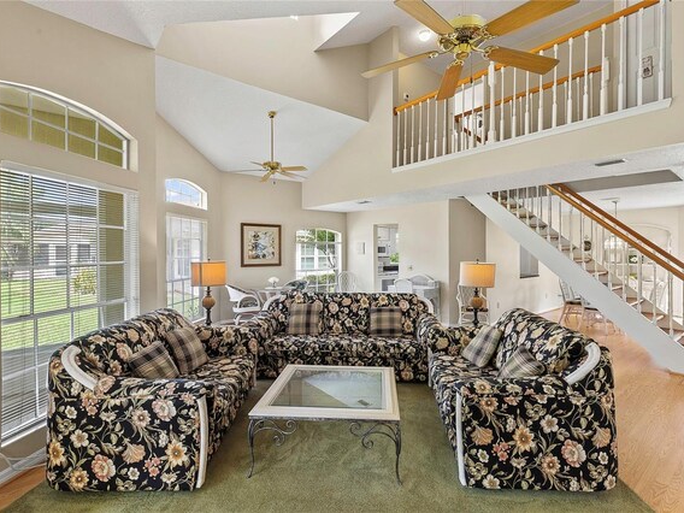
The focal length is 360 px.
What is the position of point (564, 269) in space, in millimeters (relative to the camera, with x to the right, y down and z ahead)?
(2882, 164, 4578)

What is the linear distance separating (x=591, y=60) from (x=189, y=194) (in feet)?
22.5

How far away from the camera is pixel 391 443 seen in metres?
2.61

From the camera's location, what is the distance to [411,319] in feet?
13.9

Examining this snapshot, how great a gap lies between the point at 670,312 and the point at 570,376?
321 cm

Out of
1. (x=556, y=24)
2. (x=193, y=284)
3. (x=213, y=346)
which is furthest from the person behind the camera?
(x=556, y=24)

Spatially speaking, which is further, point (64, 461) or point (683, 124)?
point (683, 124)

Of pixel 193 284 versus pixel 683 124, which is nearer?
pixel 683 124

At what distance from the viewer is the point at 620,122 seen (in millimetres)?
3181

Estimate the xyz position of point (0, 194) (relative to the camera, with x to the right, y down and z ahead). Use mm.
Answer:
(-2111, -385, 2351)

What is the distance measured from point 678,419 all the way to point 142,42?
5.76m

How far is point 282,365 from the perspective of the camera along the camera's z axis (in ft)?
12.9

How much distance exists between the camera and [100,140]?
314 centimetres

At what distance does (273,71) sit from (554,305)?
8214mm

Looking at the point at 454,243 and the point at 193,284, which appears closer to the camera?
the point at 193,284

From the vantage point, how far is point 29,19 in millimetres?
2542

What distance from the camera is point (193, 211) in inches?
244

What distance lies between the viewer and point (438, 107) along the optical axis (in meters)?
5.42

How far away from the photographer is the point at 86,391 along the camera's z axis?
7.01 ft

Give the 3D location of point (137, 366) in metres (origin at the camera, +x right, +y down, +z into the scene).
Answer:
(-1.37, 0.74, 2.51)

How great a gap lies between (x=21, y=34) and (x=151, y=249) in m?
1.79

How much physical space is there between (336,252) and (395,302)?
442cm

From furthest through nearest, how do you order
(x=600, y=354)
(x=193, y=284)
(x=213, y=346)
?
(x=193, y=284)
(x=213, y=346)
(x=600, y=354)
